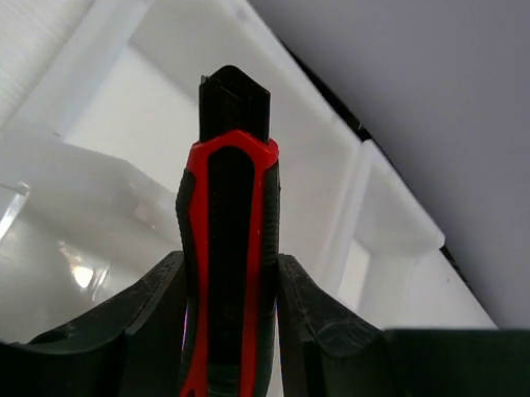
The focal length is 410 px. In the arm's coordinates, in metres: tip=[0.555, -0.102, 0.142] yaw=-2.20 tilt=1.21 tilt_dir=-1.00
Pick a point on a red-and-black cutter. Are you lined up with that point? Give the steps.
Red-and-black cutter: at (231, 203)
Going straight down, the gripper lands at: (96, 272)
Offset right in the image ≈ -0.020 m (measured parallel to the ground, though from here the point appears right of the landing spot)
Offset up in the image ≈ 0.016 m
Image right, in the arm's axes = (cos(yaw), sin(yaw)) = (cos(-2.20), sin(-2.20)) = (-0.589, -0.808)
Image up, in the arm's axes = (-sin(yaw), cos(yaw)) = (0.808, -0.589)
Move = offset right × image right + offset up × image up = -0.020 × (-0.589, -0.808) + 0.016 × (0.808, -0.589) = (0.025, 0.007) m
Target = tip + move = (0.555, -0.102) + (0.025, 0.007) = (0.580, -0.095) m
Distance to move = √(0.025² + 0.007²) = 0.026 m
Lined up (within 0.02 m)? 0.026 ≥ 0.02, so no
